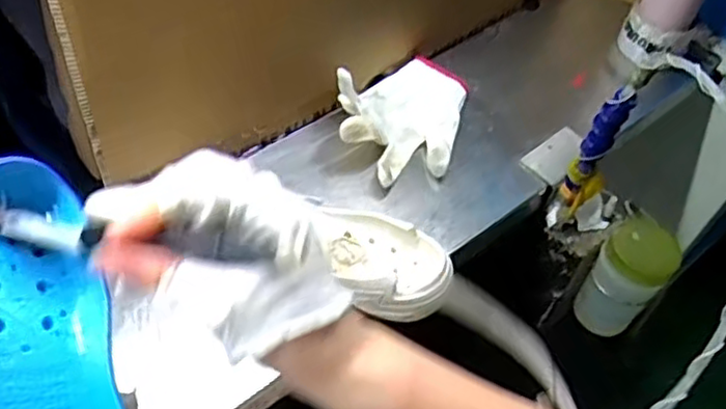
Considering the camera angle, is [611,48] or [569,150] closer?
[569,150]

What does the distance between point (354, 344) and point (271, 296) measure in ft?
0.153

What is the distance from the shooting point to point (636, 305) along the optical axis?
30.65 inches

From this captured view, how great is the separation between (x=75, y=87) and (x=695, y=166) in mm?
929

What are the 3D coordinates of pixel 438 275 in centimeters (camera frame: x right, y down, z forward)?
(6.5, 6.1, 61.3)

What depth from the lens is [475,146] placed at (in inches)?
31.19

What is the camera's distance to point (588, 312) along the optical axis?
2.752 feet

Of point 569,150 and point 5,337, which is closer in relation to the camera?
point 5,337

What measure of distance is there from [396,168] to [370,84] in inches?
4.89

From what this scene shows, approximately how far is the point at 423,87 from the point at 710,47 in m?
0.431

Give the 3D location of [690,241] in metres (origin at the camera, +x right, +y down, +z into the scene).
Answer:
(0.528, 0.059, 1.150)

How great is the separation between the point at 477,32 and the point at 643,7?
0.667 feet

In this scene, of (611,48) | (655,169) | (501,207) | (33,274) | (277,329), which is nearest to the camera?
(277,329)

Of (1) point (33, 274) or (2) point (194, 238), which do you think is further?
(1) point (33, 274)

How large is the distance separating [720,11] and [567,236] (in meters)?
0.418

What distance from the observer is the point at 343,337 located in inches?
12.52

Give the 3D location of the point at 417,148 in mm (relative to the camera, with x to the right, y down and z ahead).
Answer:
(58, -59, 760)

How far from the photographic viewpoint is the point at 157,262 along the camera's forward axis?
12.10 inches

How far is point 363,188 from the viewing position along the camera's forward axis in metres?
0.724

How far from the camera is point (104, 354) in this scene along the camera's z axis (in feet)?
1.092

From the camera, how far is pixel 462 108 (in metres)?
0.799

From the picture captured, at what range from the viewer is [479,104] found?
82.6 centimetres

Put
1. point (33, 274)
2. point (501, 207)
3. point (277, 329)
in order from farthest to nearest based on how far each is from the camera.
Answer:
point (501, 207)
point (33, 274)
point (277, 329)
